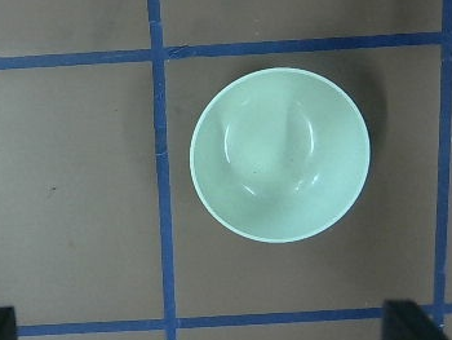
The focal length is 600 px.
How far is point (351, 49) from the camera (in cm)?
49.3
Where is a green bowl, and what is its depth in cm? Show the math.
Position in the image: (279, 153)
Opposite edges: (190, 155), (369, 155)
Size in pixels = 369 − 190 = 179 px
Physical size ≈ 13.5 cm
Distance = focal length × physical size / size in pixels = 600 × 13.5 / 179 = 45.3 cm
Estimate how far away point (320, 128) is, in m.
0.49
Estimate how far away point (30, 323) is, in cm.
53.3
